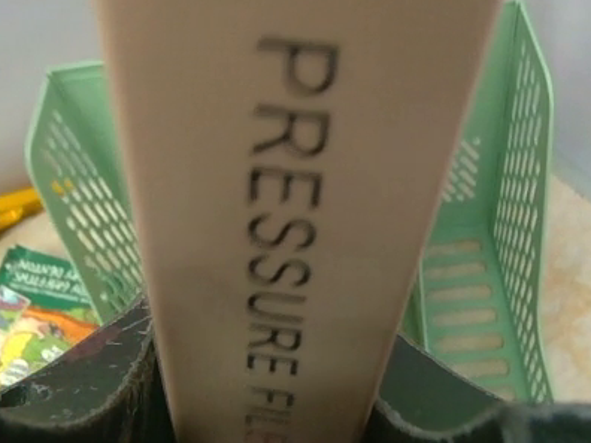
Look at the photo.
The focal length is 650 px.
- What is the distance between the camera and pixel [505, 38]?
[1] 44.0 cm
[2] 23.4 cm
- [1]
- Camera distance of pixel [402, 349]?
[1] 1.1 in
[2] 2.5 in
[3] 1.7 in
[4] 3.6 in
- [4]
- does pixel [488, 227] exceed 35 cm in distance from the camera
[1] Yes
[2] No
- [1]
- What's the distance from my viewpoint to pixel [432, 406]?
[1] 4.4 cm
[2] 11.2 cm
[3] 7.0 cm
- [3]
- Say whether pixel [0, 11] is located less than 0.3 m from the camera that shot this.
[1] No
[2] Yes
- [1]
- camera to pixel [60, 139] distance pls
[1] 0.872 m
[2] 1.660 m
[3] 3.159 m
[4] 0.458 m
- [4]
